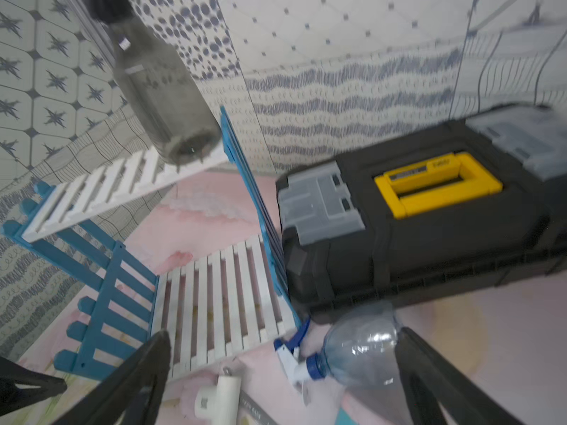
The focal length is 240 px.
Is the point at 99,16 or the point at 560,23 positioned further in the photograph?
the point at 560,23

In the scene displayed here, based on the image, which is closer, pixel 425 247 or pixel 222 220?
pixel 425 247

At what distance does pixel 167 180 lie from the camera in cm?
29.0

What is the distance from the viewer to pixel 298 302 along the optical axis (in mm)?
319

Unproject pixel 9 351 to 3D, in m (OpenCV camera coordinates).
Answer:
(-0.639, 0.302, 0.553)

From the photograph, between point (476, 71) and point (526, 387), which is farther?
point (476, 71)

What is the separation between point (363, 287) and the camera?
304 millimetres

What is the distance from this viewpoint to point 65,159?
1.945 feet

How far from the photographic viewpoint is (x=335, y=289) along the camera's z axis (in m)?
0.301

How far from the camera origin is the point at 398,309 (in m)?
0.386

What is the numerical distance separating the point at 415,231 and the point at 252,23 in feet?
1.492

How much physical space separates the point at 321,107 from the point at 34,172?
2.227 feet

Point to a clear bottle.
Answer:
[362,353]

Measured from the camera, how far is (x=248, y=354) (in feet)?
1.323

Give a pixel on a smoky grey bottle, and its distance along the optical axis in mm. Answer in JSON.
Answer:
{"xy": [163, 100], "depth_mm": 247}

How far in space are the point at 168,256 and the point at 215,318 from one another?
246 mm

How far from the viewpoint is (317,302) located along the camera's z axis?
31.1cm

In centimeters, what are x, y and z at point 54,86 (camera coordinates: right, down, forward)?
(-55.1, -28.2, 55.7)

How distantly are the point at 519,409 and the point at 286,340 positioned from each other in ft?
0.962
